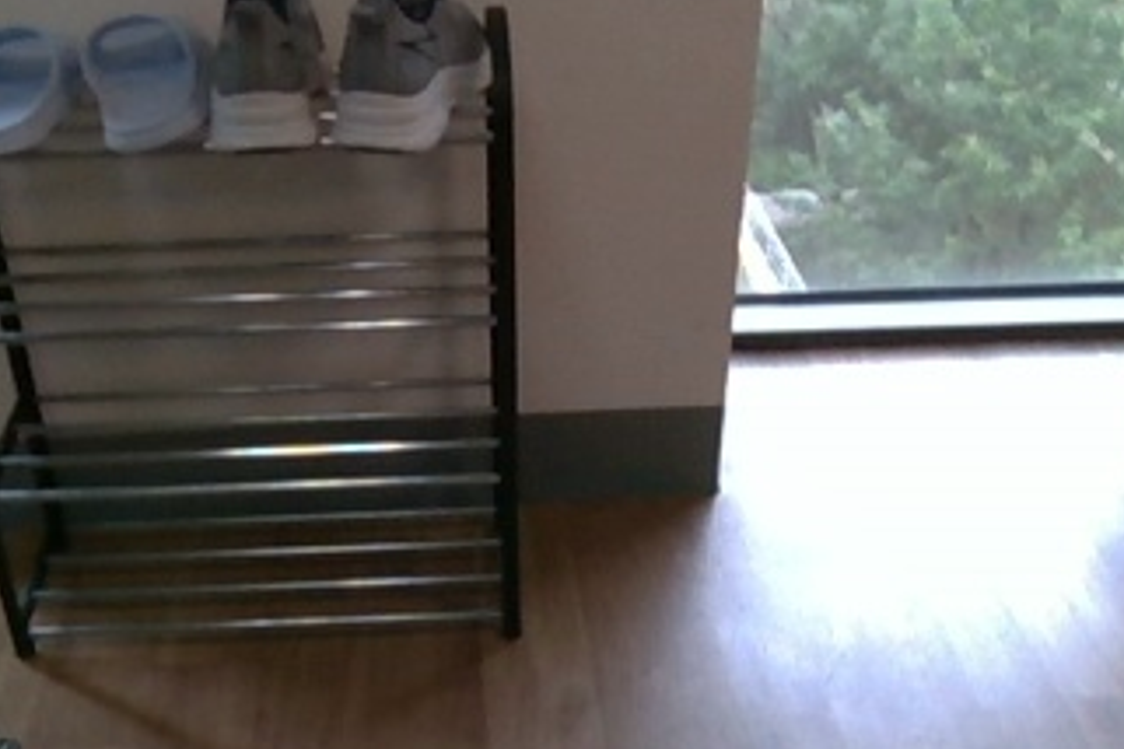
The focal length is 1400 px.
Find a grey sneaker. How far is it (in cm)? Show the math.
Position in the image: (414, 50)
Edges: (343, 56), (487, 66)
Size in pixels = √((487 − 343)² + (66 − 56)²) = 144 px
Physical size ≈ 12.2 cm
Depth = focal length × physical size ÷ size in pixels = 1400 × 12.2 ÷ 144 = 118.6 cm
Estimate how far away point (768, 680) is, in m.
1.25
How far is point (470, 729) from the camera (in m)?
1.18
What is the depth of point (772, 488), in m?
1.50
